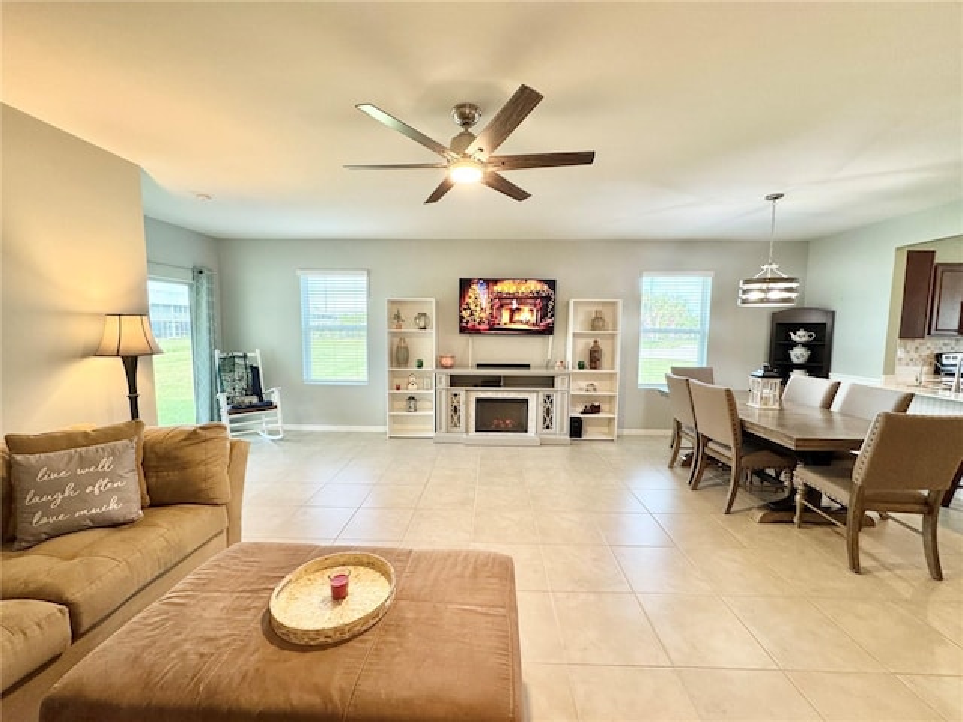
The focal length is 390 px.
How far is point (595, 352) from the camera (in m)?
4.955
